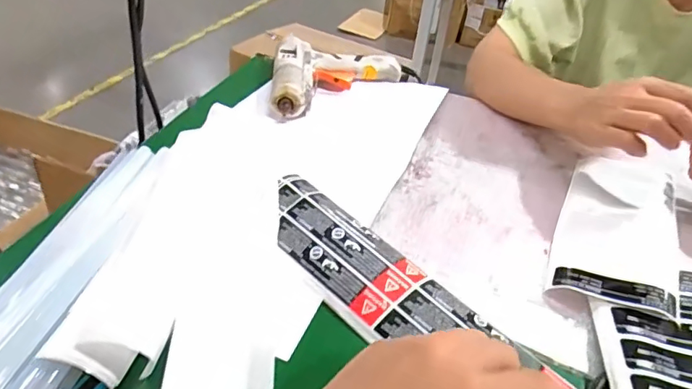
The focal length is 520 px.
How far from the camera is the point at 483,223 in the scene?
0.446m

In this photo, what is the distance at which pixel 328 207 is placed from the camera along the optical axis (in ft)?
1.434

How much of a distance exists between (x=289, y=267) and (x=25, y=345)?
0.577 ft

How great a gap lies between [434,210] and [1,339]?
32.4 centimetres

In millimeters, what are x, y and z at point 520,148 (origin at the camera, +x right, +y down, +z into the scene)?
(191, -50, 570)

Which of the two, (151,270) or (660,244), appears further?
(660,244)

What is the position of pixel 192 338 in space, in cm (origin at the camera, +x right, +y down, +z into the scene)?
(-9.8, 9.2, 33.4)

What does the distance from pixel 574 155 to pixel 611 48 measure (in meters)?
0.240

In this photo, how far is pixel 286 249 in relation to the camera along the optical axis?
0.409 meters

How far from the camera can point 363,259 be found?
0.393 m

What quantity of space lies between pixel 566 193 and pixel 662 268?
11.9 centimetres

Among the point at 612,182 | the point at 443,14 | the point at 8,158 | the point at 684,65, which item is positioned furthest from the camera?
the point at 443,14

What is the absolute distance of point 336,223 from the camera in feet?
1.363

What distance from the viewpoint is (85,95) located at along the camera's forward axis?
214.8 cm

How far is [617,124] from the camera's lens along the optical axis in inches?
17.51

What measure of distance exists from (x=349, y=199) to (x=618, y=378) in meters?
0.239

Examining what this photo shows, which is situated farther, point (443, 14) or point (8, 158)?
point (443, 14)

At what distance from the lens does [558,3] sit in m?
0.709

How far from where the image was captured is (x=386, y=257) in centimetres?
39.8

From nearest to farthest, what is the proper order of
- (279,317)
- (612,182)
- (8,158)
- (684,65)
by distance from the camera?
(279,317) < (612,182) < (684,65) < (8,158)

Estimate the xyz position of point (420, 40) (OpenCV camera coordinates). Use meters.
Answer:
(0.257, -0.534, 1.805)

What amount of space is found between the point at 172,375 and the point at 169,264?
0.093m

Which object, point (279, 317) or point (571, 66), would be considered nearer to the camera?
point (279, 317)
